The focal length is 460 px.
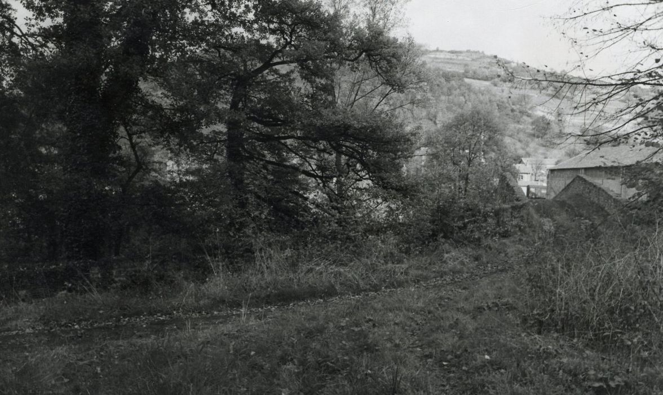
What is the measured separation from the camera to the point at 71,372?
5.00m

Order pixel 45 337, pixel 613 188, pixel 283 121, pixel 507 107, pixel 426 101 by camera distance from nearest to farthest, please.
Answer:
pixel 45 337
pixel 283 121
pixel 426 101
pixel 613 188
pixel 507 107

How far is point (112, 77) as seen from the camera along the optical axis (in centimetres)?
1305

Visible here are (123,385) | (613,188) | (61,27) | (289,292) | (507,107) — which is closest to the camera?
(123,385)

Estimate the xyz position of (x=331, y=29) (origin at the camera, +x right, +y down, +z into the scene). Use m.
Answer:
(0.01, -6.08, 16.75)

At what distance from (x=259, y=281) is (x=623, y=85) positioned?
25.5ft

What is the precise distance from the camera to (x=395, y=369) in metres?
4.76

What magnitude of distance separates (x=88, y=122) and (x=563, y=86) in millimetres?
11947

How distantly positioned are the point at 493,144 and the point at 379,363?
109 feet

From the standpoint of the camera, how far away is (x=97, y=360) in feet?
17.6

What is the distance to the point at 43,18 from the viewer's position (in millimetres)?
13016

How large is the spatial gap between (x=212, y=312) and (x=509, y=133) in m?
74.5

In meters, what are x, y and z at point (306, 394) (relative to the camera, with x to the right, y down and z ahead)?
(-0.25, 1.93, 4.55)

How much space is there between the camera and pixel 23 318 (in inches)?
324

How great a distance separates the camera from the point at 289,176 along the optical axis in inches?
659

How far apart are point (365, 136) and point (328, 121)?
1.61 m

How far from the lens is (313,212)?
15.6 metres

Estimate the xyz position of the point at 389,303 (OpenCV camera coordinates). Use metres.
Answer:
(1.00, 1.81, 7.92)

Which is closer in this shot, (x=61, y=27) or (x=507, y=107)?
(x=61, y=27)

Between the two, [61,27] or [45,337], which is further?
[61,27]

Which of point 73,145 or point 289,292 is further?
point 73,145

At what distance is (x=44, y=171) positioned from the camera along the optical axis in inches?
503

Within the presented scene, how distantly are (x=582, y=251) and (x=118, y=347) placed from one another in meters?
7.03
